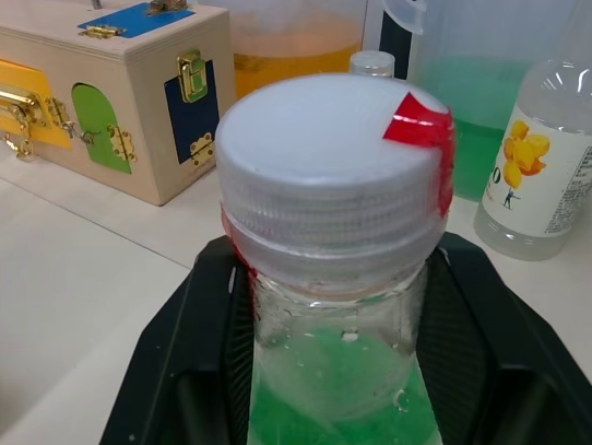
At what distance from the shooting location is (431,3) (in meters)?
0.30

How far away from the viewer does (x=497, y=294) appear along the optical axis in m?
0.07

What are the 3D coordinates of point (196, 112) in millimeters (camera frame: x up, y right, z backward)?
(92, -83, -352)

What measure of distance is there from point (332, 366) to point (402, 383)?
0.78 inches

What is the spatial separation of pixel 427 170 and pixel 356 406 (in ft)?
0.18

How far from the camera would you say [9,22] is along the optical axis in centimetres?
33.2

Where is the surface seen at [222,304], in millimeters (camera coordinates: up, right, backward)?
(-12, -11, -63)

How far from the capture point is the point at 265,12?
0.35 meters

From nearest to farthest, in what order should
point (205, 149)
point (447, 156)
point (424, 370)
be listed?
point (447, 156)
point (424, 370)
point (205, 149)

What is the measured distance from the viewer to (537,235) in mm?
296

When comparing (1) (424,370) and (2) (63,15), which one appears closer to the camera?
(1) (424,370)

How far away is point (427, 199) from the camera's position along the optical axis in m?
0.06

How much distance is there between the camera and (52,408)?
22.8 centimetres

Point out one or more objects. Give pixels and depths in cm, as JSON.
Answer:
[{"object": "cap", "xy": [333, 173], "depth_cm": 5.7}]

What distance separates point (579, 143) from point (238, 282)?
0.26 metres

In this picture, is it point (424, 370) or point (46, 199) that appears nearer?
point (424, 370)

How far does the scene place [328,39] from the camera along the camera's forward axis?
0.38 m

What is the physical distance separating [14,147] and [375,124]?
0.45 meters
